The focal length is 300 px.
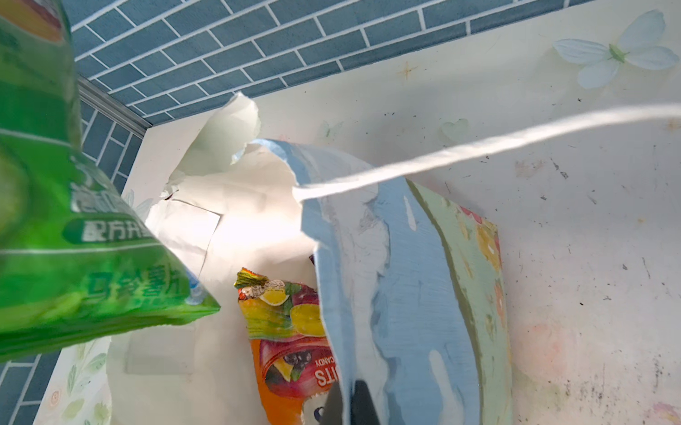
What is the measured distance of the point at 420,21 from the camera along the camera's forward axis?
47.3cm

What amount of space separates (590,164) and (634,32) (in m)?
0.173

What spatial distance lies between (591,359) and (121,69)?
869 millimetres

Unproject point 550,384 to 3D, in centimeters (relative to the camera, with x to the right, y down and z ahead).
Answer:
(19.0, 14.5, 27.1)

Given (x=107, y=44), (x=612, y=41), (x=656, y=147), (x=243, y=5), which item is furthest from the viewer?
(x=107, y=44)

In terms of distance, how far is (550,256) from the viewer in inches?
12.20

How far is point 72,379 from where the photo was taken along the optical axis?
54.1 cm

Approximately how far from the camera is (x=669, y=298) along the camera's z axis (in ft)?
0.857

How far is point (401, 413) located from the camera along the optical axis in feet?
0.319

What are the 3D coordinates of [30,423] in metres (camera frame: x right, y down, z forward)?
(-0.592, 0.376, 0.576)

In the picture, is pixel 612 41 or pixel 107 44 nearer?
pixel 612 41

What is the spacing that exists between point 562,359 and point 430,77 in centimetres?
37.0

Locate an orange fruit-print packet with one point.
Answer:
(288,337)

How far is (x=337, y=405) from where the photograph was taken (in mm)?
80

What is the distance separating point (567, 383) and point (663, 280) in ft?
0.396

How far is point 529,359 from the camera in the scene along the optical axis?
0.935 feet

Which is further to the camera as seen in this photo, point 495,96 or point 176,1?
point 176,1

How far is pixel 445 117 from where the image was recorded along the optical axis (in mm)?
424
